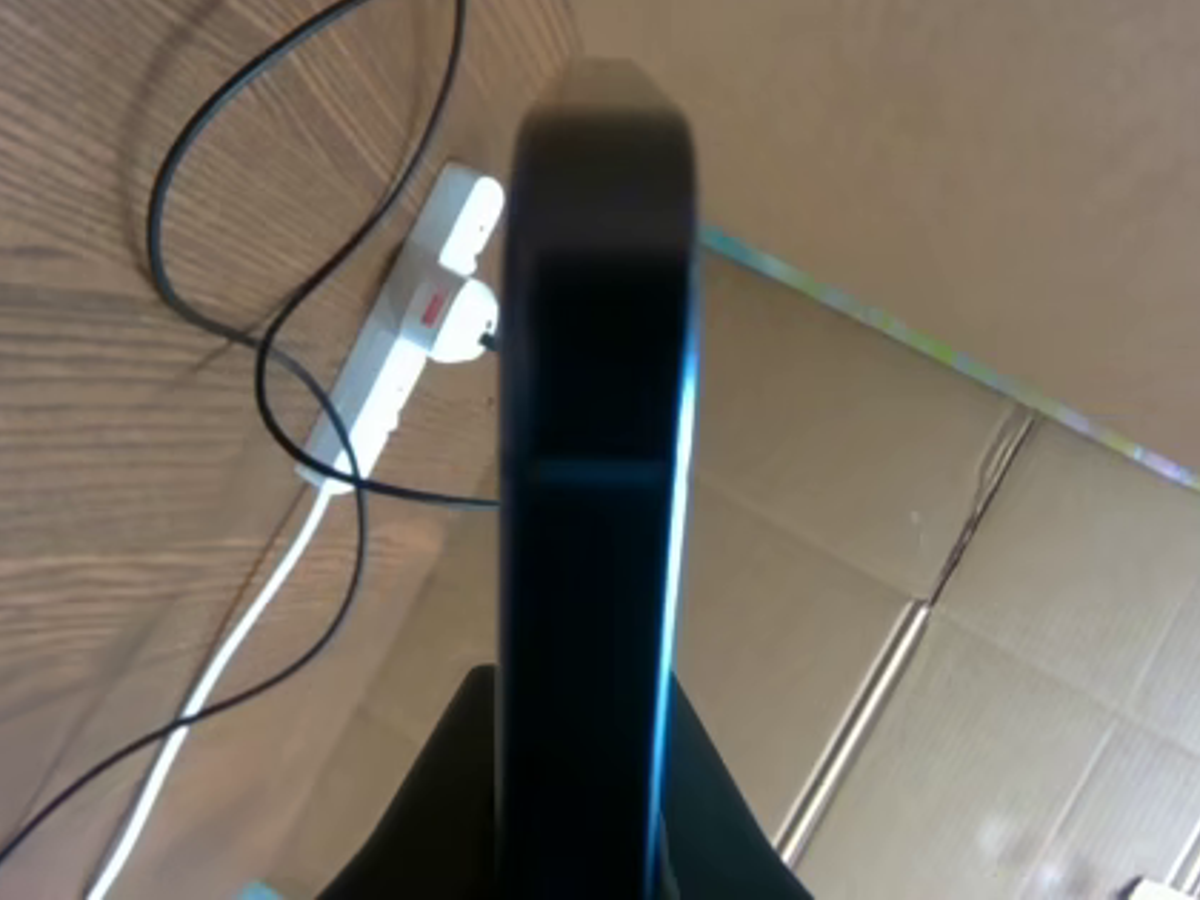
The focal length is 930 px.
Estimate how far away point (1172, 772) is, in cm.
82.4
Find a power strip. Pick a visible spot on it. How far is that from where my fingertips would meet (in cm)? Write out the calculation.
Where the fingertips would meet: at (532, 716), depth ~ 9.5 cm
Power strip: at (435, 310), depth ~ 51.2 cm
Ahead = object depth - fingertip depth = 51.2 - 9.5 = 41.7 cm
Right of the fingertips ~ -5.8 cm
Down from the fingertips ~ -7.6 cm
Total distance = sqrt(ahead**2 + right**2 + down**2) = sqrt(41.7**2 + (-5.8)**2 + (-7.6)**2) = 42.8 cm
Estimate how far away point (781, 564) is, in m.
0.90
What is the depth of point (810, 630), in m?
0.89
